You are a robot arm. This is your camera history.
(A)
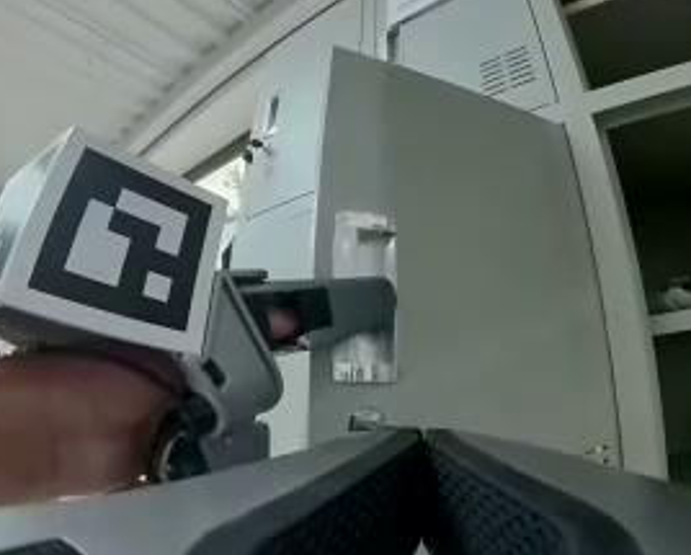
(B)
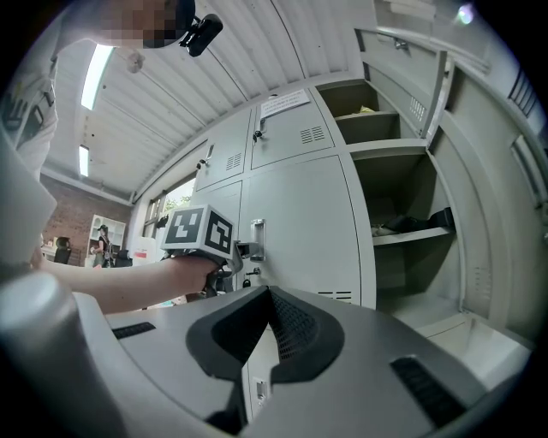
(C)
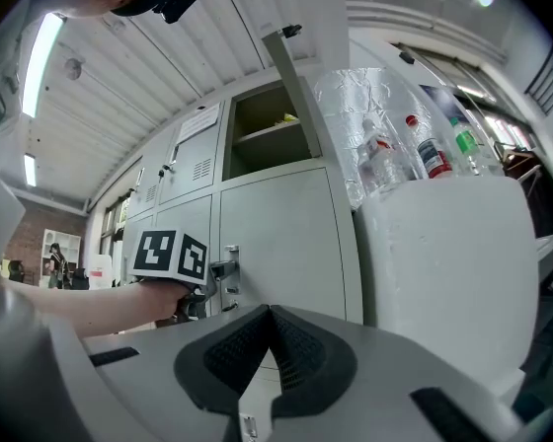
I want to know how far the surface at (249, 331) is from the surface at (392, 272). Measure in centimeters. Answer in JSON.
{"answer_cm": 21.5}
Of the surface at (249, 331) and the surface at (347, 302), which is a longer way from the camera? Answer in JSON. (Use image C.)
{"answer": "surface at (347, 302)"}
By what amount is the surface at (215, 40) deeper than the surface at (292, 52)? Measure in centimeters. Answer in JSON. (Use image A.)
{"answer_cm": 120.5}
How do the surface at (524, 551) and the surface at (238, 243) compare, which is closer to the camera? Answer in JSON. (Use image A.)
{"answer": "surface at (524, 551)"}
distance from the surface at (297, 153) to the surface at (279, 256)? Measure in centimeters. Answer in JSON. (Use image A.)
{"answer_cm": 18.2}
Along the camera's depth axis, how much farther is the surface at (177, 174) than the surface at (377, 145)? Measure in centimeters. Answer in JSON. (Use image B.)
{"answer_cm": 178.1}
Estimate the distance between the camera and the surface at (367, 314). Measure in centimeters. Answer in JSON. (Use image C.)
{"answer_cm": 22.9}
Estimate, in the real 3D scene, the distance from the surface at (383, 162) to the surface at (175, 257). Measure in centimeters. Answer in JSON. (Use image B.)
{"answer_cm": 52.5}
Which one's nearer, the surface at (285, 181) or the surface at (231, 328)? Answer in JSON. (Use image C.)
{"answer": "surface at (231, 328)"}
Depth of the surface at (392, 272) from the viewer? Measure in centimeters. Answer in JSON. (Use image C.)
{"answer_cm": 18.0}
